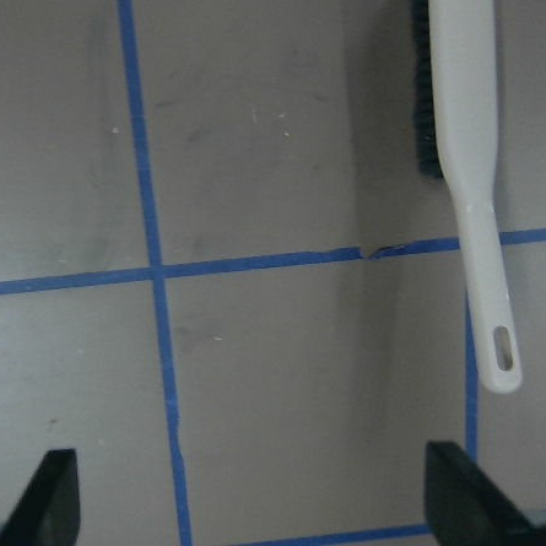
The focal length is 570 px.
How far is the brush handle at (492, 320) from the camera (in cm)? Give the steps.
Physical span ≈ 12.0 cm
Edge pixels: (476, 202), (502, 392)
Apparent span = √((502 - 476)² + (392 - 202)²) = 192 px
Distance from the camera = focal length × physical span / apparent span = 570 × 12.0 / 192 = 35.6 cm
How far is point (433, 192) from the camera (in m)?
0.42
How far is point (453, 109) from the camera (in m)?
0.36
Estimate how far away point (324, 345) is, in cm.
43.8
